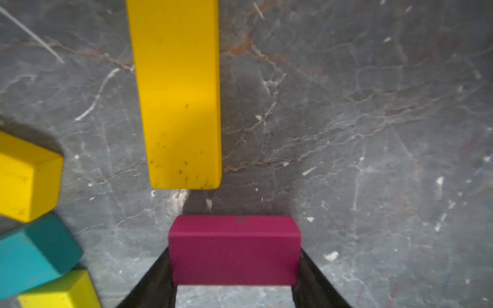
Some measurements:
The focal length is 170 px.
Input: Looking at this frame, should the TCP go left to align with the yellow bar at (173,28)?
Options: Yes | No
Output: Yes
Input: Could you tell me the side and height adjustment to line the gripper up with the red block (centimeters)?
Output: 0.7 centimeters to the left; 1.5 centimeters up
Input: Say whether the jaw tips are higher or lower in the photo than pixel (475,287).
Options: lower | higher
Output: higher
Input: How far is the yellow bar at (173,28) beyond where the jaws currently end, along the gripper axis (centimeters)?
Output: 0.6 centimeters
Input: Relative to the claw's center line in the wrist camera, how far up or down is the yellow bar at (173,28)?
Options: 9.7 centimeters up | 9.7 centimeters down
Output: 9.7 centimeters up
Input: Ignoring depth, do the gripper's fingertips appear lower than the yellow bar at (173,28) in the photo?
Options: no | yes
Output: yes
